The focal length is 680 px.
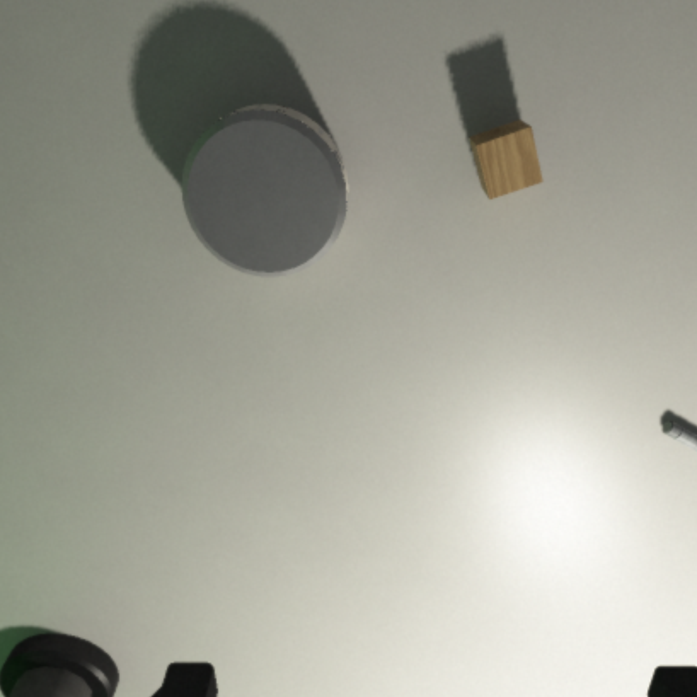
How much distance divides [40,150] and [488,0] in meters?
0.248

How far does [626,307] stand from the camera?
0.411 meters

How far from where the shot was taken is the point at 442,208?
38.9 centimetres

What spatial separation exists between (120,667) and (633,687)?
1.424 ft

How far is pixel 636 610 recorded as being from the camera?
0.518 m

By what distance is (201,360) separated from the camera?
0.434 metres

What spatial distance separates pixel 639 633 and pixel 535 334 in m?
0.288

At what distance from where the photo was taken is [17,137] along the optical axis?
380mm

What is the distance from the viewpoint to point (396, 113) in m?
0.368

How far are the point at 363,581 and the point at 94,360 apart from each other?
0.832 ft

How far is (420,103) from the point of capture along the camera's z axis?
1.201 feet

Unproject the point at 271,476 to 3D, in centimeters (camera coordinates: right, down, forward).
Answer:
(-5.3, 8.9, 47.0)

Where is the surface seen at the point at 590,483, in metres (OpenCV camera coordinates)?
(0.171, 0.095, 0.467)

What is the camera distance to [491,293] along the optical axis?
410 mm

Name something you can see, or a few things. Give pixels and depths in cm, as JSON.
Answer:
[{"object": "can", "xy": [266, 190], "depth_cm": 35.2}, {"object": "block", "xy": [506, 159], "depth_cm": 34.9}]

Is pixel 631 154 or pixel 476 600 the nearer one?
pixel 631 154
